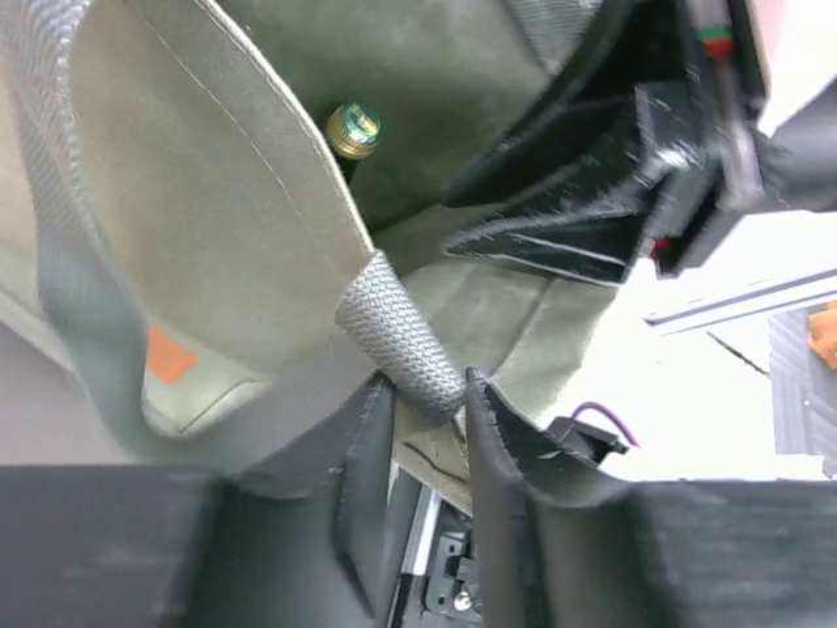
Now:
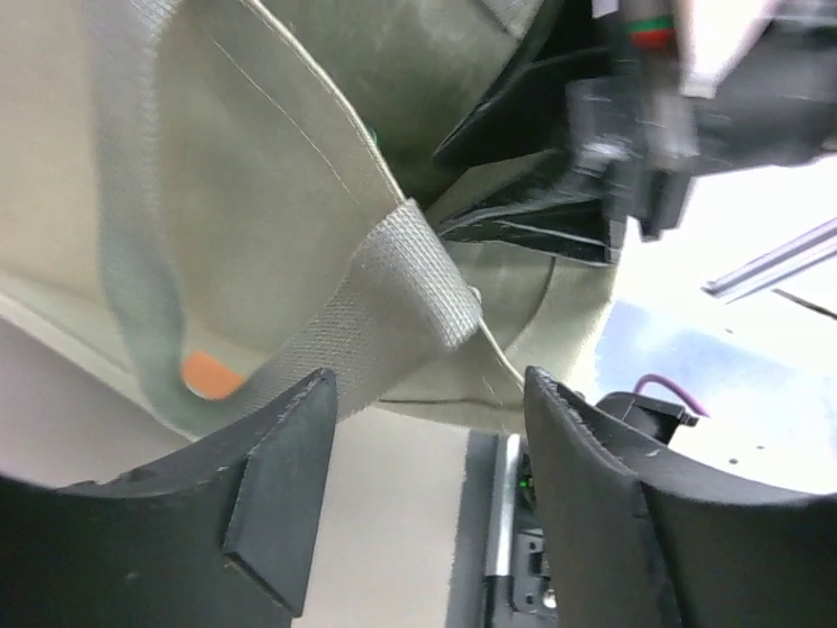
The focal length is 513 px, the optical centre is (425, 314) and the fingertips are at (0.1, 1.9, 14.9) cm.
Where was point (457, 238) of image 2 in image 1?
[460, 251]
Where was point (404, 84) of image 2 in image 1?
[420, 85]
